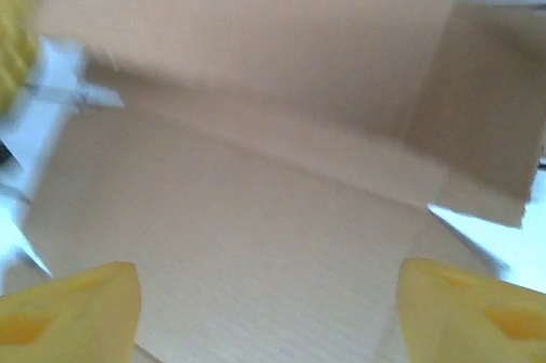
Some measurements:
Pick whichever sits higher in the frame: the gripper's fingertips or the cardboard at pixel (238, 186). the cardboard at pixel (238, 186)
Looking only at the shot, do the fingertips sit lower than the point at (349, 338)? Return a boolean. false
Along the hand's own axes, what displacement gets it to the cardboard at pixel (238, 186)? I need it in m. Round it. 0.02 to the left, then 0.11 down, then 0.19 forward
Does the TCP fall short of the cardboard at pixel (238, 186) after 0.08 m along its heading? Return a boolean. true
